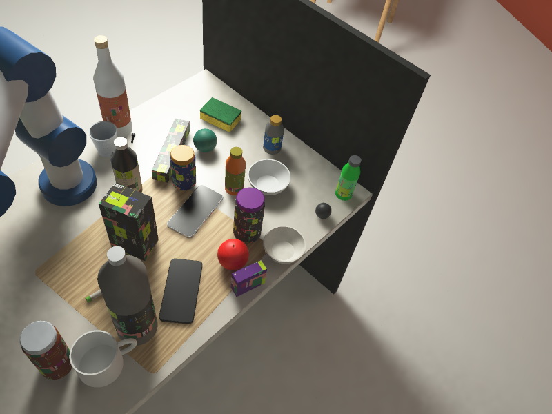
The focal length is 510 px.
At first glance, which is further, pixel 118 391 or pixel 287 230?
pixel 287 230

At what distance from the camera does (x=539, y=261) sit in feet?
6.812

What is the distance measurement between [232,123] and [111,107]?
340 mm

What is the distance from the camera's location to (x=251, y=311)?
181.7 cm

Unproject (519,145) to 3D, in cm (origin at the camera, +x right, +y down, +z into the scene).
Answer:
(118.9, -30.1, 247.4)

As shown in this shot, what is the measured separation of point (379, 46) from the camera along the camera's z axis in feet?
3.700

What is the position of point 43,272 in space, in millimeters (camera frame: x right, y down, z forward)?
(-537, 152, 1169)

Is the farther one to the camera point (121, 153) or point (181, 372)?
point (181, 372)

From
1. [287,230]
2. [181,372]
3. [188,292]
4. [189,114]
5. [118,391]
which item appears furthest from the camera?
[181,372]

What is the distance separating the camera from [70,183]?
1262 mm

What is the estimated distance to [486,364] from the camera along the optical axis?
1789 mm

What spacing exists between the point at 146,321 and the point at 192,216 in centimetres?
34.2

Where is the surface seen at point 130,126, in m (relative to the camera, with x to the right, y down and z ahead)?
(-0.412, -0.228, 1.441)

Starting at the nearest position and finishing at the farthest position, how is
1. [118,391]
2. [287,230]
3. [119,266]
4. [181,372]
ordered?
[119,266]
[118,391]
[287,230]
[181,372]

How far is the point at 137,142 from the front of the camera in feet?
4.706

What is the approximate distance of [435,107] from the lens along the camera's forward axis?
2574 mm

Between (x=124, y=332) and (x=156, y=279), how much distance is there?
0.589ft

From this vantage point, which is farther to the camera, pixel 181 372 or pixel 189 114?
pixel 181 372

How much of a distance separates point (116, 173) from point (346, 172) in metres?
0.573

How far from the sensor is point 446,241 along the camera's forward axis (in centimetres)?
208.6

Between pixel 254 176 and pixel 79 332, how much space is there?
0.585m

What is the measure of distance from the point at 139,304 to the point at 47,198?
0.488 m

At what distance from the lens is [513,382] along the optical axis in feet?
5.774
